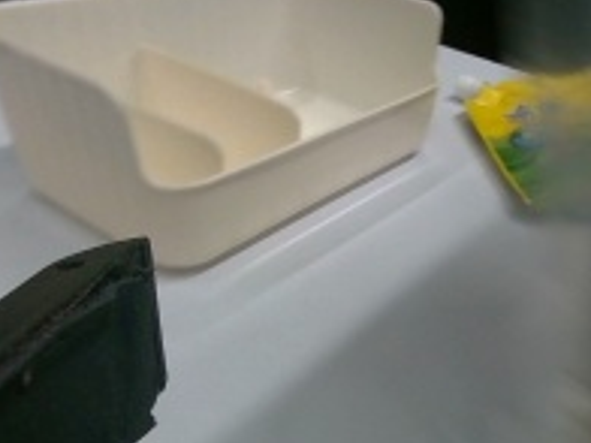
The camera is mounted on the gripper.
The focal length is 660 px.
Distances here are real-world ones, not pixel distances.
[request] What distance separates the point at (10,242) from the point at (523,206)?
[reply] roughly 0.275 m
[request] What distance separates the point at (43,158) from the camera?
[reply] roughly 0.344 m
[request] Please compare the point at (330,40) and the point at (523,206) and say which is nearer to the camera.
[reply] the point at (523,206)
